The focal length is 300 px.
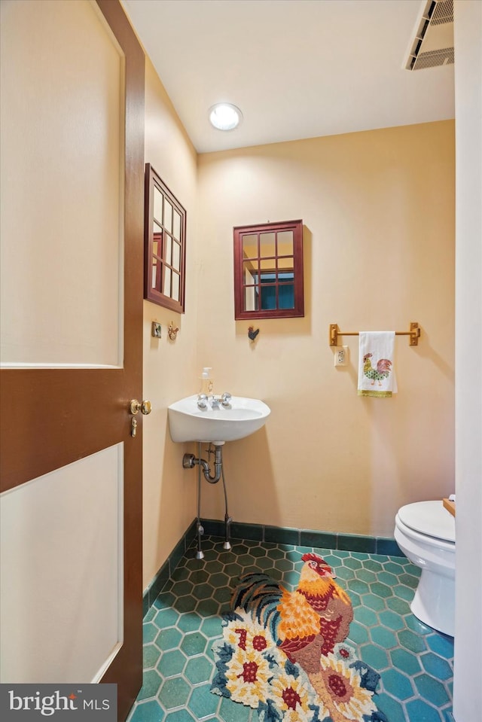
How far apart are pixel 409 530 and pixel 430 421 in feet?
2.17

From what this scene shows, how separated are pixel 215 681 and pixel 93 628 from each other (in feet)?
1.80

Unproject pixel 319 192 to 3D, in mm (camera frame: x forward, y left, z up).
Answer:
(1856, -481, 1032)

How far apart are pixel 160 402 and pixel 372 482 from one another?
1.31m

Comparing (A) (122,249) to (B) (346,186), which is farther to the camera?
(B) (346,186)

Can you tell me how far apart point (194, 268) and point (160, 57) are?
98cm

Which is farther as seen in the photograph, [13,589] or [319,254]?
[319,254]

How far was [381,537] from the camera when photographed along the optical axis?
5.84 ft

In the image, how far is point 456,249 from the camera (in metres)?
0.96

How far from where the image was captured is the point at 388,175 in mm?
1784

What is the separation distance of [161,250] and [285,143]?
44.6 inches

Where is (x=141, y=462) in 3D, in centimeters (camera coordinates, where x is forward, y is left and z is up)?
(105, 35, -35)

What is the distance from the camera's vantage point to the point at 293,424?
1.88 metres

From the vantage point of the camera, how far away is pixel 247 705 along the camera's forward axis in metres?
0.97

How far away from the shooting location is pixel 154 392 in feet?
4.68

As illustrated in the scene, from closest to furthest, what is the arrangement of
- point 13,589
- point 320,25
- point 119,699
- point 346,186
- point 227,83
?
point 13,589 < point 119,699 < point 320,25 < point 227,83 < point 346,186

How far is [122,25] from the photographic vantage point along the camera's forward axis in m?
0.91

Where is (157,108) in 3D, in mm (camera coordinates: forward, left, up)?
(1454, 402, 1209)

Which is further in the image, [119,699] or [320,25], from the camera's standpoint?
[320,25]

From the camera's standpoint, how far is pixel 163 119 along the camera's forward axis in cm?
152

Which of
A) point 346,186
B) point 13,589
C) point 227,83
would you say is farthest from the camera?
point 346,186

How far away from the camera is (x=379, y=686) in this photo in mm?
1038

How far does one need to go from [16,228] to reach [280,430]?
5.34 feet
